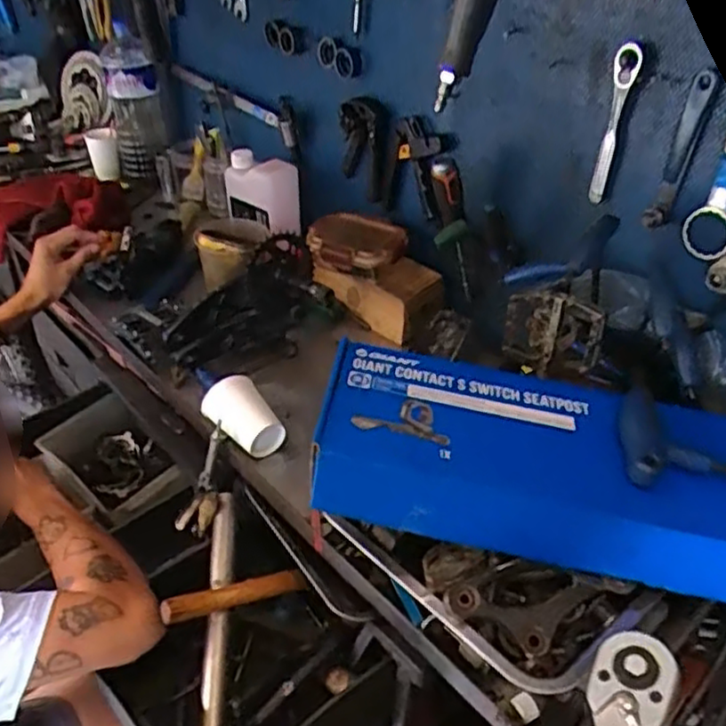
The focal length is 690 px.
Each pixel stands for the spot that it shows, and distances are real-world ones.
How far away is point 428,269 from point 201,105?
0.49 m

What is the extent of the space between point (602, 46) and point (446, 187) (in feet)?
0.76

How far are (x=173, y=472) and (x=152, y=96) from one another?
2.302ft

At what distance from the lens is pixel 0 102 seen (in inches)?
58.56

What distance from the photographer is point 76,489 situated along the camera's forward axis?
978 millimetres

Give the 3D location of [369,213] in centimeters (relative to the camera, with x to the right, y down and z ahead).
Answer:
(1.0, -22.5, 103.6)

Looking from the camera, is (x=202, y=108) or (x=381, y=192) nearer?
(x=381, y=192)

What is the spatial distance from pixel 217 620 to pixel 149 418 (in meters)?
0.39

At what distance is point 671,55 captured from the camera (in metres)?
0.68

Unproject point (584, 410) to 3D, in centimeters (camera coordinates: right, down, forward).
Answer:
(20.5, 4.4, 63.8)

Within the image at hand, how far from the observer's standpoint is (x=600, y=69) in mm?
736

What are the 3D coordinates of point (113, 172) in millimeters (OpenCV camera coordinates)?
(-506, -387, 1399)

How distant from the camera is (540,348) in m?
0.75

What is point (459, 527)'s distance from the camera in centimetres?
56.6

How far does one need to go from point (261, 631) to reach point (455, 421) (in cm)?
45.9

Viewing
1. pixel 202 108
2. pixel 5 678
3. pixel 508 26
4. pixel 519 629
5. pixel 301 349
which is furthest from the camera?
pixel 202 108

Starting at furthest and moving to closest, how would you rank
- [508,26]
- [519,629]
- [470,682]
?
[508,26] → [470,682] → [519,629]

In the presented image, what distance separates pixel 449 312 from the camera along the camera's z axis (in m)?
1.02

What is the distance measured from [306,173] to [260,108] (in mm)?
121

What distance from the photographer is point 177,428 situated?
0.98 m

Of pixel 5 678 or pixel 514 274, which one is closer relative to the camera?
pixel 5 678

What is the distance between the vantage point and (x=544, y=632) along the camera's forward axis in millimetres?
557

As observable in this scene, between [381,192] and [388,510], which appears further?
[381,192]
